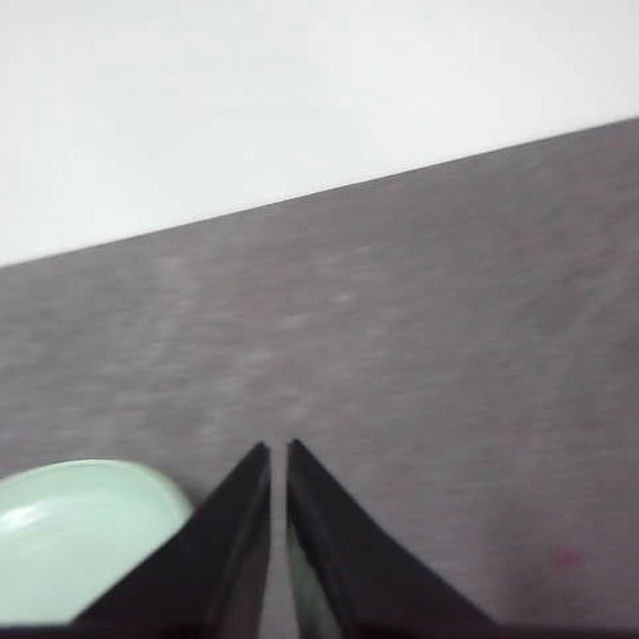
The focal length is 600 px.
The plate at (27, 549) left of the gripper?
Yes
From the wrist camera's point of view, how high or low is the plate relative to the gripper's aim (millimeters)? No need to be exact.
Approximately 160 millimetres down.
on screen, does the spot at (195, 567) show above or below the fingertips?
In the picture, the spot at (195, 567) is below the fingertips.
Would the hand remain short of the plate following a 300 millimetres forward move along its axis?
No
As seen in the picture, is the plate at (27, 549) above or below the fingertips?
The plate at (27, 549) appears below the fingertips in the picture.
